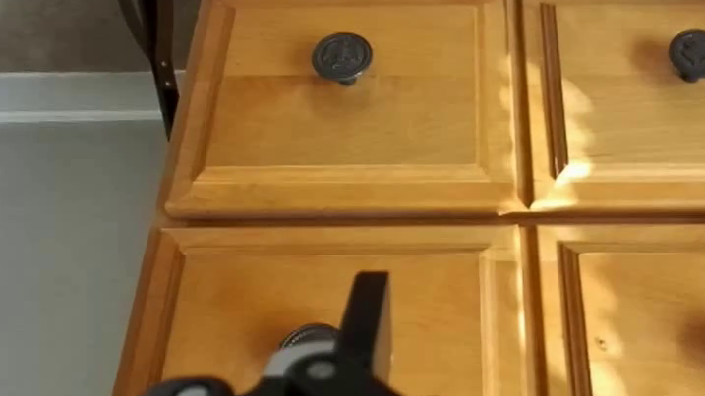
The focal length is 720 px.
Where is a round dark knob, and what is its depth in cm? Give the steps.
Pixel: (341, 54)
Edge pixels: (314, 47), (369, 66)
Apparent size = sqrt((369 - 314)**2 + (66 - 47)**2) = 58 px
Real size ~ 3.1 cm
Depth = focal length * real size / apparent size = 720 * 3.1 / 58 = 38.5 cm
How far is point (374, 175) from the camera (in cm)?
35.6
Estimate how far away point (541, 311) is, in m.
0.324
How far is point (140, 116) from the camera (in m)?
1.072
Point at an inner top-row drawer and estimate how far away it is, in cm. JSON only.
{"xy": [389, 103], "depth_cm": 37.4}
